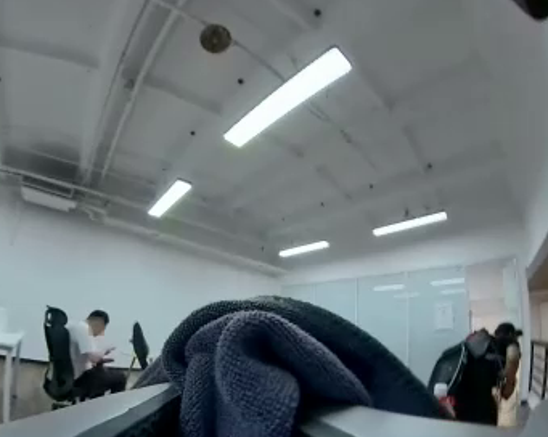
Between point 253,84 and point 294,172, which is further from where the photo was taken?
point 294,172

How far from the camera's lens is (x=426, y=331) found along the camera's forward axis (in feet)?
13.330

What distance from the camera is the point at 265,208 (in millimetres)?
5300

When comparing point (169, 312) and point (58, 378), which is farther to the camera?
point (169, 312)

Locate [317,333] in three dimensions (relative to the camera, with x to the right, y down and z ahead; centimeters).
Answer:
(2.0, 4.7, 9.6)

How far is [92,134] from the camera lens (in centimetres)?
260.0

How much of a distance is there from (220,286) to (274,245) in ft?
5.886

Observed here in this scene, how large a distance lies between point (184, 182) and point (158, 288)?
2404 millimetres

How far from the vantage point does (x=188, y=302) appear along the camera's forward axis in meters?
4.447

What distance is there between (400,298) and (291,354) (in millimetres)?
5393

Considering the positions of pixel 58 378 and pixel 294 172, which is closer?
pixel 58 378

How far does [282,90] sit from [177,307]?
4099 mm

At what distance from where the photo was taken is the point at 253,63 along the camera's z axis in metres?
2.426

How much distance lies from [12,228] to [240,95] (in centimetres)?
415.3

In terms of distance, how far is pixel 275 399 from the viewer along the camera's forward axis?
2.49 inches

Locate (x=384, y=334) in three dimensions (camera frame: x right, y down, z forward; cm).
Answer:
(228.4, 217.7, 446.6)

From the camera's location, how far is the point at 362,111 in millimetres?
3087

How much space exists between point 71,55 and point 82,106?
2.392 ft

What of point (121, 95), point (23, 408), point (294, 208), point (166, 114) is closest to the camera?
point (23, 408)

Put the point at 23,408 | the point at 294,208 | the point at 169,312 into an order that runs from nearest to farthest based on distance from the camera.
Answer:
the point at 23,408 → the point at 169,312 → the point at 294,208

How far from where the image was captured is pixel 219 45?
1.444m

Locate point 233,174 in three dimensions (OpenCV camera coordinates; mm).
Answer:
(-673, -777, 4231)

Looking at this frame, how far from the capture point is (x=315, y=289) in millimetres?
5786
